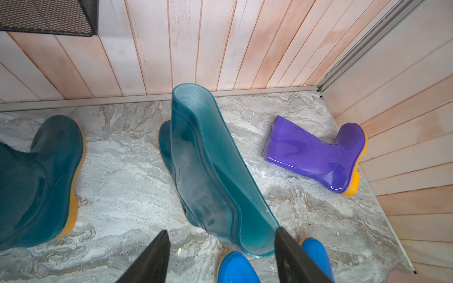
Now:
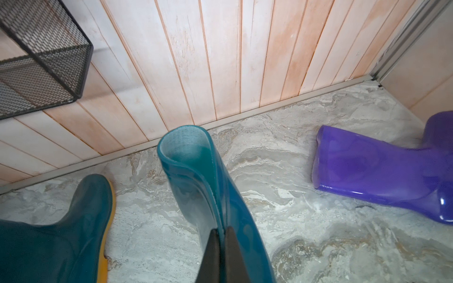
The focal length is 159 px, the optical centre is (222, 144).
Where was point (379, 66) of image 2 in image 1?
[323, 81]
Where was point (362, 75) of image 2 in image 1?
[311, 85]
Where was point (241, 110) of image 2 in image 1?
[217, 88]
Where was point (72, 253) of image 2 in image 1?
[46, 184]
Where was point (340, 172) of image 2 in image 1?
[282, 150]
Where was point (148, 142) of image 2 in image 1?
[123, 97]
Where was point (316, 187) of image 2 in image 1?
[265, 159]
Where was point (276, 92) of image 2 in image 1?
[249, 80]
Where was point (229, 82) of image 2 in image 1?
[213, 59]
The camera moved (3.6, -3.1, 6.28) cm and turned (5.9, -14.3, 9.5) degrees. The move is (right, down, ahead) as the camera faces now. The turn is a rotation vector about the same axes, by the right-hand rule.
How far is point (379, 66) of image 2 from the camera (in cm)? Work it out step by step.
Match in image 1: (323, 81)
Lens distortion: small, but non-square pixels can throw off triangulation
Estimated depth ≈ 49.5 cm
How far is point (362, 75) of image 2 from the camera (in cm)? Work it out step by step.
Match in image 1: (311, 85)
Lens distortion: small
Without the rotation = (311, 85) rotated by (-5.9, 14.3, -9.5) degrees = (355, 75)
Shift in x = 355 - 362 = -7 px, too small to triangulate
Estimated depth ≈ 51.8 cm
